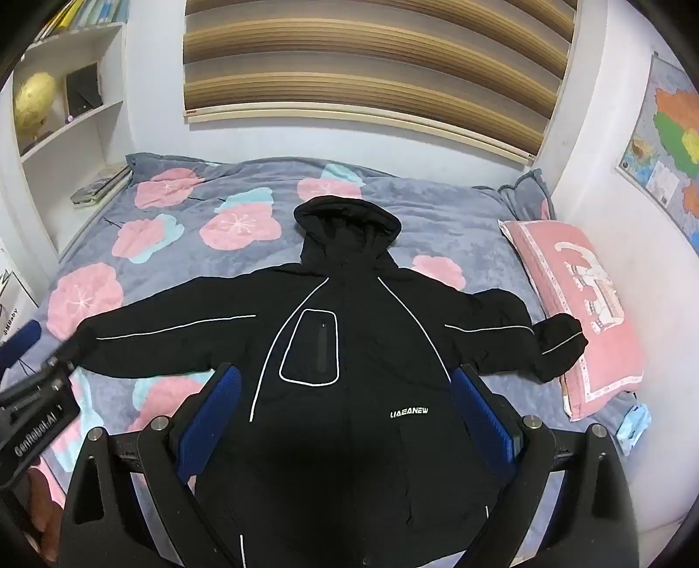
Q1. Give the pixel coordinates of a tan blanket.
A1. not in this picture

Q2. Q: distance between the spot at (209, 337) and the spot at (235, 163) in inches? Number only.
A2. 27.9

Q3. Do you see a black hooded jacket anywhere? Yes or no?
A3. yes

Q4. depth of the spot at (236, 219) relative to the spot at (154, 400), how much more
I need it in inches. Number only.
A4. 13.1

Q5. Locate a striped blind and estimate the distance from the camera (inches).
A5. (371, 66), 22.9 in

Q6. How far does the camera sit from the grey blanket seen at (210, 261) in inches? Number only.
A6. 22.5

